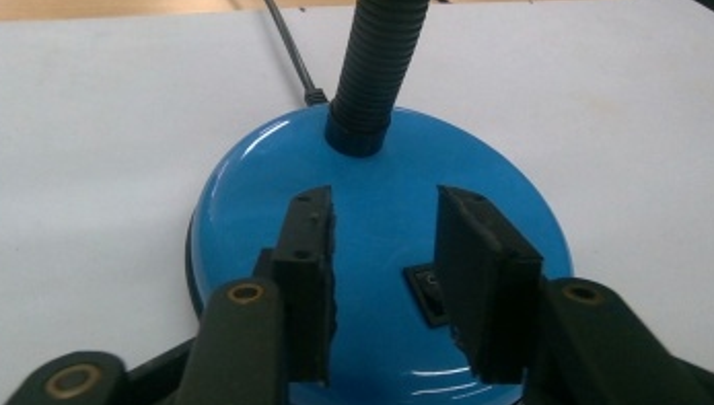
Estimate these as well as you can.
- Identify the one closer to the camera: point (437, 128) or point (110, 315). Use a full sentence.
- Measured from the camera, the closer of point (437, 128) and point (110, 315) is point (110, 315).
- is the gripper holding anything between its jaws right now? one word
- No
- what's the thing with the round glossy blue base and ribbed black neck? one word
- Lamp
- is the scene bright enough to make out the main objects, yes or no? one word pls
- Yes
